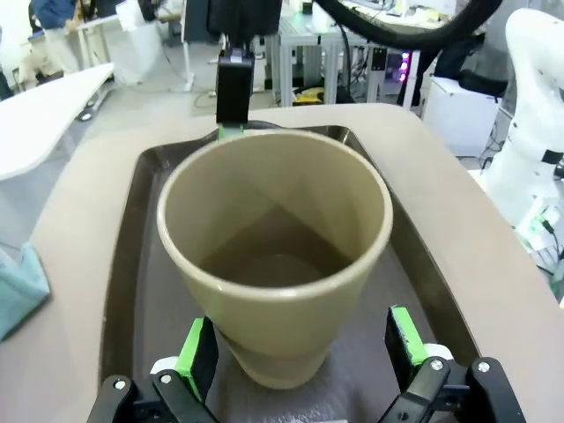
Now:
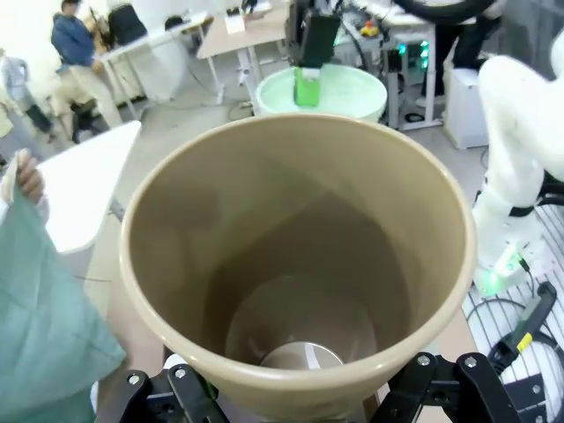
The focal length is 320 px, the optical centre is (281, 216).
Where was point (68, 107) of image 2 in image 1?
[33, 75]
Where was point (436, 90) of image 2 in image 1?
[413, 99]
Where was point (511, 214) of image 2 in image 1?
[543, 160]
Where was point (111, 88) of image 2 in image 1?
[81, 62]
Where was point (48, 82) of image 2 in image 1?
[18, 52]
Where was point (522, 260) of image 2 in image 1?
[545, 221]
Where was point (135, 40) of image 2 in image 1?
[114, 15]
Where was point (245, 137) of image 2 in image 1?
moved
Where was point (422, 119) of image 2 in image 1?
hidden
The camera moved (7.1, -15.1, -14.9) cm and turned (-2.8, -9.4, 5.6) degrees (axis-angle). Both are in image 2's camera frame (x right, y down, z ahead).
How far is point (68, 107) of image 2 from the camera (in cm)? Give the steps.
Match in image 1: (33, 75)
Lens distortion: too large to triangulate
Depth ≈ 300.7 cm
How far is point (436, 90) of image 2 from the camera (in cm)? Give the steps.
Match in image 1: (413, 99)
Lens distortion: too large to triangulate
Depth ≈ 227.6 cm
